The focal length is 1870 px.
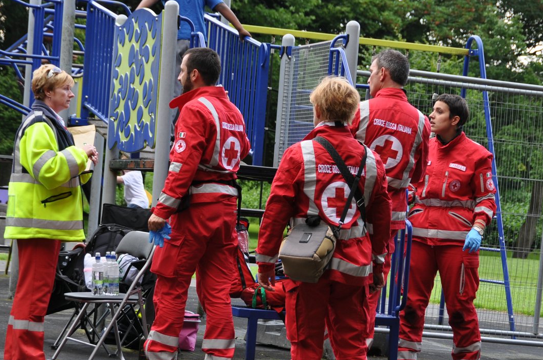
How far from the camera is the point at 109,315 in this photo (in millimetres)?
16674

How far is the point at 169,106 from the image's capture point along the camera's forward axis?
46.2 ft

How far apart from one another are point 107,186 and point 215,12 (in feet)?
9.86

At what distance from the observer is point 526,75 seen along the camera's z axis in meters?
76.7

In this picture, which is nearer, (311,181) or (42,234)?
(311,181)

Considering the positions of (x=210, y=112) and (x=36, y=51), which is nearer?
(x=210, y=112)

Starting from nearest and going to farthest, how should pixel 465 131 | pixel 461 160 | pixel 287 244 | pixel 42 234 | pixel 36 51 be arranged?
pixel 287 244
pixel 42 234
pixel 461 160
pixel 465 131
pixel 36 51

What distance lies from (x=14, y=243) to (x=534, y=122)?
575 cm

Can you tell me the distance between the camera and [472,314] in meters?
15.1

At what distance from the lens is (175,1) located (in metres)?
16.2

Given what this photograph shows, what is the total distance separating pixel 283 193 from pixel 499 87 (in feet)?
31.3

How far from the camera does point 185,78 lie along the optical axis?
13064 mm

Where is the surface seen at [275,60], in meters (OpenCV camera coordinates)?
(0.10, -3.22, 50.45)

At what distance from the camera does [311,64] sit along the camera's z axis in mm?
16418

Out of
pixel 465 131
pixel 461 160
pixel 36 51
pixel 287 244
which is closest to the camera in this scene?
pixel 287 244

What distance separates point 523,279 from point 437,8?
178 feet

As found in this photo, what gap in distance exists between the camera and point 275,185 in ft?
32.7

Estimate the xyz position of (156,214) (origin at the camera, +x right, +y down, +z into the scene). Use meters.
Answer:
(-0.75, 0.22, 12.24)

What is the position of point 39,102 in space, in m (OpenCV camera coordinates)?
(-1.61, -0.54, 12.97)

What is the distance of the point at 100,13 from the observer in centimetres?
2012

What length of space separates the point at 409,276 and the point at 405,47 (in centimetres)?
873

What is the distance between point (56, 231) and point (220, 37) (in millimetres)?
5206

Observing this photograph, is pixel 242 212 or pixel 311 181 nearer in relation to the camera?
pixel 311 181
